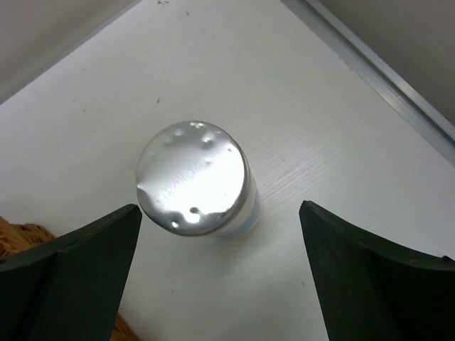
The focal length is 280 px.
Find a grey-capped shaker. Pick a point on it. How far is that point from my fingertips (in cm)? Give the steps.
Where the fingertips would meet: pixel (219, 209), depth ≈ 14.9 cm
Grey-capped shaker: pixel (196, 185), depth ≈ 13.5 cm
Forward = object depth - fingertip depth = 13.5 - 14.9 = -1.4 cm
Right of the fingertips ≈ -1.1 cm
Down from the fingertips ≈ -1.3 cm
Straight-line distance = √(forward² + right² + down²) = √((-1.4)² + (-1.1)² + (-1.3)²) = 2.2 cm
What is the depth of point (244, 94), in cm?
31.0
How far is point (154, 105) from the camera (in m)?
0.323
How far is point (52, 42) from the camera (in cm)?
36.9
